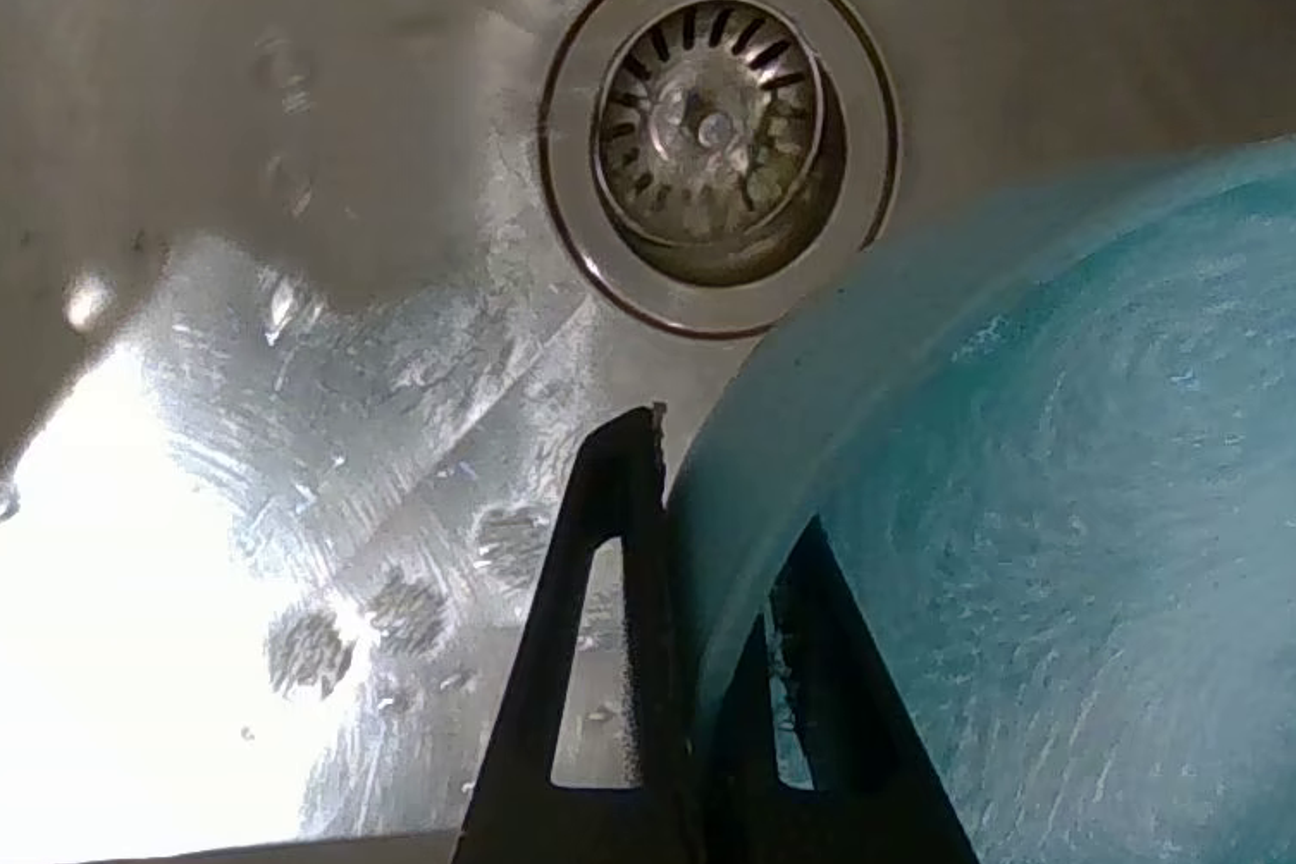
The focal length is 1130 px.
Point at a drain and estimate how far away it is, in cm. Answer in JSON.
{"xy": [715, 171], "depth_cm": 34.1}
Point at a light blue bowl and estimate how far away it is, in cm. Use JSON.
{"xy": [1281, 673], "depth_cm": 15.4}
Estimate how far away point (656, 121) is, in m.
0.33
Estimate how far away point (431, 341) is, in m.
0.33
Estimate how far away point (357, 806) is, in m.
0.34
